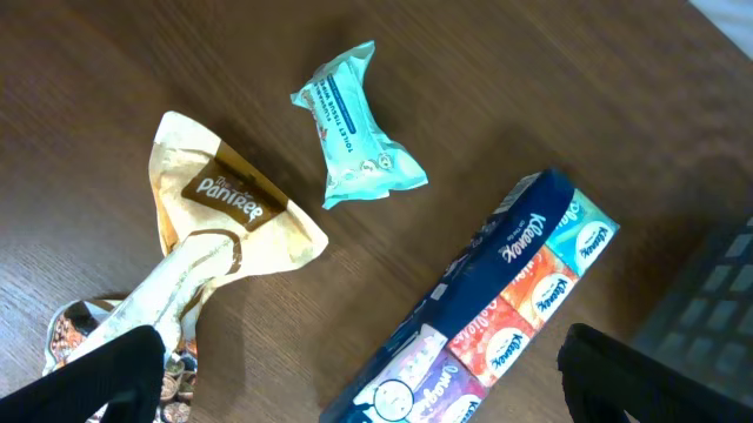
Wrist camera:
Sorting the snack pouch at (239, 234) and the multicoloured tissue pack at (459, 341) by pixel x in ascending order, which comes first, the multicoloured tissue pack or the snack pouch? the snack pouch
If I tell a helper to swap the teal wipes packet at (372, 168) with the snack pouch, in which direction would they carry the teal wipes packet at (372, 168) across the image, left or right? left
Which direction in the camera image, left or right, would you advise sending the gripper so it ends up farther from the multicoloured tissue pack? left
